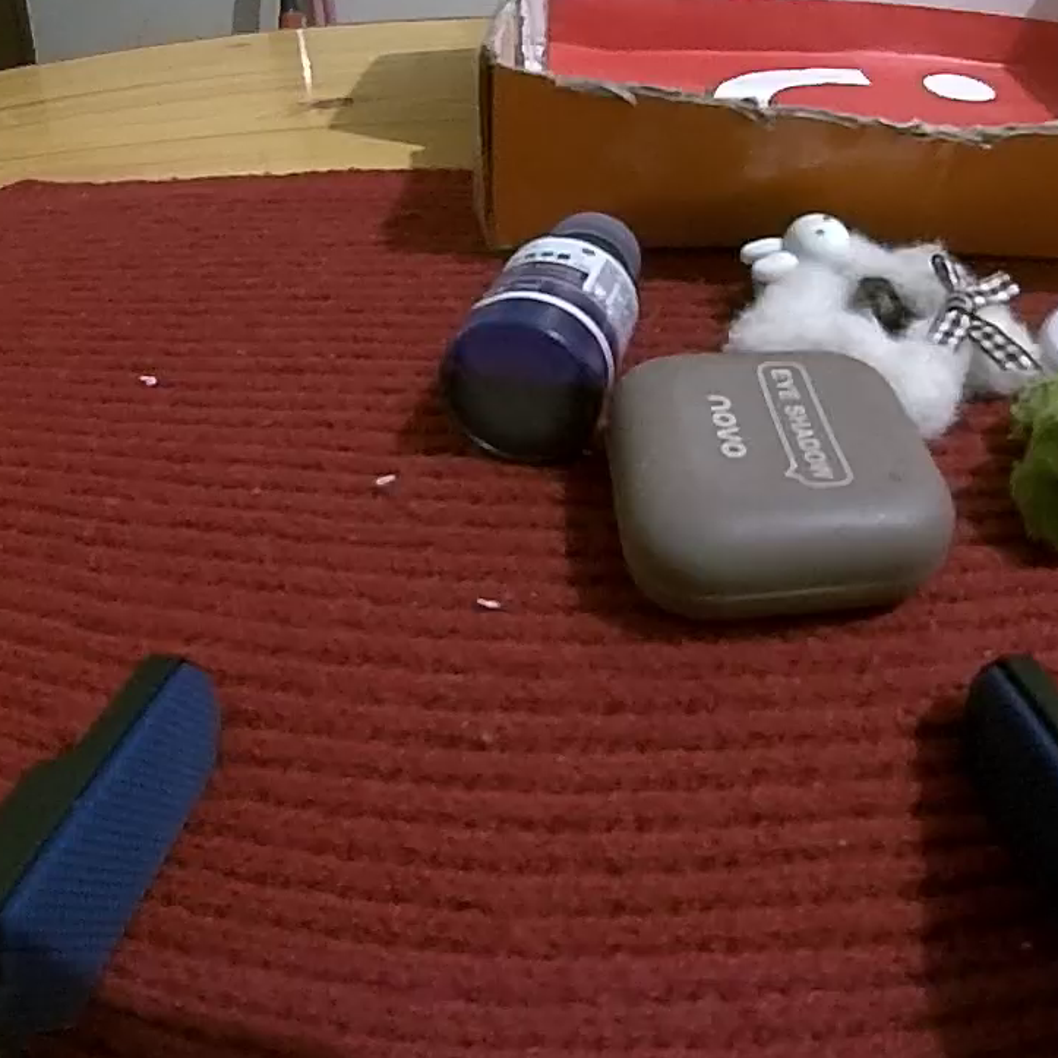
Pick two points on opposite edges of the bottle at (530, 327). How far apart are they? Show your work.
True span ~ 2.6 cm
Opposite edges: (475, 306), (620, 361)
Apparent span = sqrt((620 - 475)**2 + (361 - 306)**2) = 155 px
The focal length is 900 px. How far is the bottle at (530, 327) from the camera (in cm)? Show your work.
Depth = focal length * true span / apparent span = 900 * 2.6 / 155 = 15.1 cm
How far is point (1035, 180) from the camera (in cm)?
19.2
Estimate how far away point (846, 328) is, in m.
0.169
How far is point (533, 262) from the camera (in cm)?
16.1
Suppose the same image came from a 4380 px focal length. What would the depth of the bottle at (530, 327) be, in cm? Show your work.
Depth = focal length * true span / apparent span = 4380 * 2.6 / 155 = 73.5 cm
